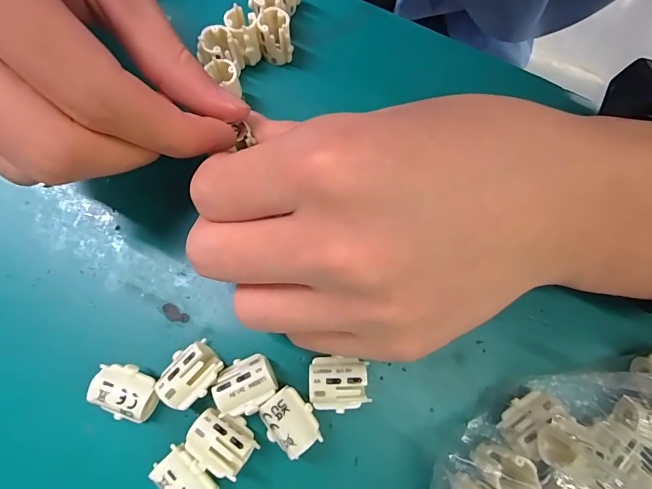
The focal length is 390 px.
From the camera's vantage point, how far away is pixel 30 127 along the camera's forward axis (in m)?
0.108

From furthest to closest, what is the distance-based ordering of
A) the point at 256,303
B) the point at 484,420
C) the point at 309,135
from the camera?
the point at 484,420, the point at 256,303, the point at 309,135

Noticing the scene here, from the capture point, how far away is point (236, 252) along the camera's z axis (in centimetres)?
11.6

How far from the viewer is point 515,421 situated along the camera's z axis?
142 mm

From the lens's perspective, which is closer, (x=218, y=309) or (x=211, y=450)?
(x=211, y=450)

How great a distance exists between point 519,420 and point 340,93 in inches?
6.22

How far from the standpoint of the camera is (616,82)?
0.554 feet

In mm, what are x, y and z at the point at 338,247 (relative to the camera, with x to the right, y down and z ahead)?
(3, 1, 98)

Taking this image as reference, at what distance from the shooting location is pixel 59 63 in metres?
0.103

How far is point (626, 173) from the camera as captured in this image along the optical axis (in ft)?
0.402

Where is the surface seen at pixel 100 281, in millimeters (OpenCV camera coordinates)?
(-95, 15, 165)

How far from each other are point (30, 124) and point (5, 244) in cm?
8.9

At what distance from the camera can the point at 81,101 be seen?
0.108 m

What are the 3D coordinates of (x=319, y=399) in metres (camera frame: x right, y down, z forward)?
(-0.002, 0.056, 0.142)

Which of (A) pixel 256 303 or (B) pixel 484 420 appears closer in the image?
(A) pixel 256 303

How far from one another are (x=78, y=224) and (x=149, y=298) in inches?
1.86

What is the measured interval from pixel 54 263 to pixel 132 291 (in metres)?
0.037

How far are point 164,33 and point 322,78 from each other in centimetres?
7.9

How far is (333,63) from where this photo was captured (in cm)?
19.7

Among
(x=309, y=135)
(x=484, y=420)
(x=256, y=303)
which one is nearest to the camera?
(x=309, y=135)

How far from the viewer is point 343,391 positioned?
142 mm

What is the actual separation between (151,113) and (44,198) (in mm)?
92

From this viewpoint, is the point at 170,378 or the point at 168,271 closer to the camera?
the point at 170,378
